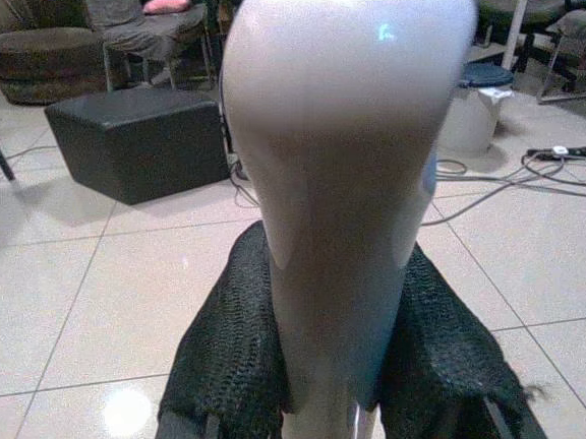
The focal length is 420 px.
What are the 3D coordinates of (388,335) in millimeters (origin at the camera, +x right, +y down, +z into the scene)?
(14, 18, 63)

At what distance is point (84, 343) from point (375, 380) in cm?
97.2

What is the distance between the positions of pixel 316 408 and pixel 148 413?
2.661 ft

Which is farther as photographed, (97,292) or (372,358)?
(97,292)

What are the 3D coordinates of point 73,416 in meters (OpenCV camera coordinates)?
(-0.402, 0.361, 0.762)

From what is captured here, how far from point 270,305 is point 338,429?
30 millimetres

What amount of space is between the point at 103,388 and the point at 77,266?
1.324 ft

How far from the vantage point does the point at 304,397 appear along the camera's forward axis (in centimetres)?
6.7

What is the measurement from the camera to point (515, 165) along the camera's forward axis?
141.5 cm

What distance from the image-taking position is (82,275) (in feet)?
3.481

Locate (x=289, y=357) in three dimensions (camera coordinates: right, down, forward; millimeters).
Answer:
(-1, 21, 63)

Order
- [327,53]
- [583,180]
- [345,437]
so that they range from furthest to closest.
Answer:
1. [583,180]
2. [345,437]
3. [327,53]

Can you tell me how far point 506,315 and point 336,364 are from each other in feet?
3.222

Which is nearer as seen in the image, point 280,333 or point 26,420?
point 280,333

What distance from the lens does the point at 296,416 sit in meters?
0.072

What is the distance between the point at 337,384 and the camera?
64 millimetres

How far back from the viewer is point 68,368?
84.4cm

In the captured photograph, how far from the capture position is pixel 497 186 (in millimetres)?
1317

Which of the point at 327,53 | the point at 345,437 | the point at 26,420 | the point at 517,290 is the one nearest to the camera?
the point at 327,53

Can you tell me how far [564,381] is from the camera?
78.5cm

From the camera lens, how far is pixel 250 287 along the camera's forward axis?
0.216 feet

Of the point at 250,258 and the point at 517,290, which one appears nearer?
the point at 250,258
